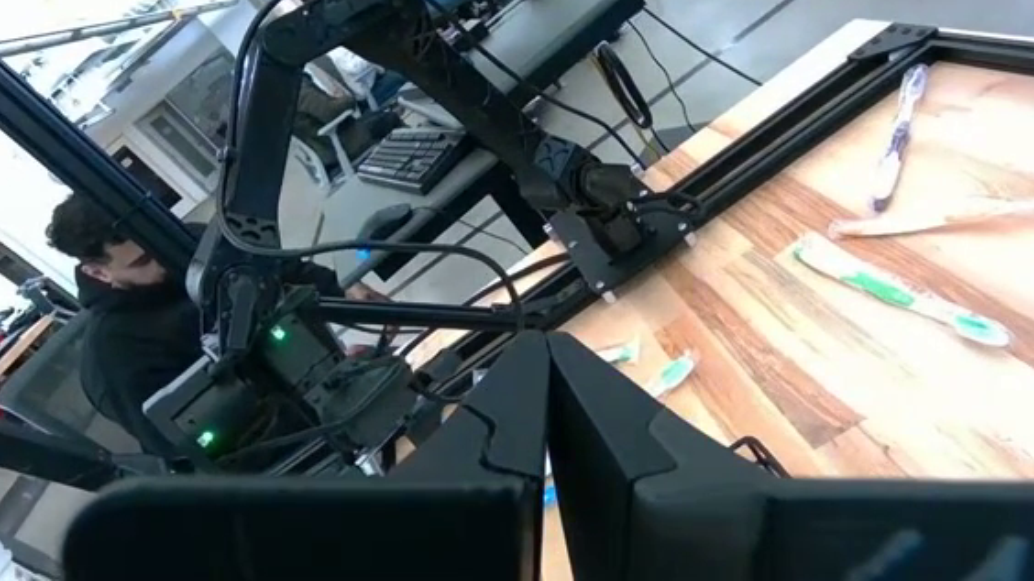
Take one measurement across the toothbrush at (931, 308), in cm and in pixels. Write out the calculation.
True span ≈ 18.2 cm
Opposite edges: (797, 243), (1007, 345)
Span in the image = √((1007 − 797)² + (345 − 243)²) = 233 px
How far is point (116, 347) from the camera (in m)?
1.18
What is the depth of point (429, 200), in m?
1.05
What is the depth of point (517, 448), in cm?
6.4
